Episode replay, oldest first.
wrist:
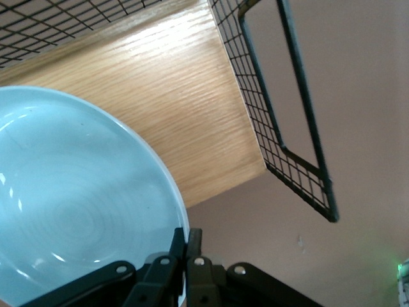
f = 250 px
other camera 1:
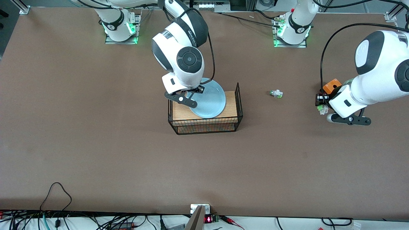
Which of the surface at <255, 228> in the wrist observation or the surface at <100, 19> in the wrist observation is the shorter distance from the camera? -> The surface at <100, 19> in the wrist observation.
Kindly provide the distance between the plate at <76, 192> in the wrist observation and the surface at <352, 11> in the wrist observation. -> 41.5 centimetres.
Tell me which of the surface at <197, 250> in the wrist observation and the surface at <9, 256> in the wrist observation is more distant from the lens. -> The surface at <9, 256> in the wrist observation.
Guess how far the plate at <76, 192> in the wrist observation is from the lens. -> 16.6 centimetres.
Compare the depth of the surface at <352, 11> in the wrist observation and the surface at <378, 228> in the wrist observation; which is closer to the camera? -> The surface at <352, 11> in the wrist observation.
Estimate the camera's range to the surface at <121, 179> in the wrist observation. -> 15.6 centimetres.
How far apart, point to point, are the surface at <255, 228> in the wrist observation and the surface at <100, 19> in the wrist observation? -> 38.7 centimetres.
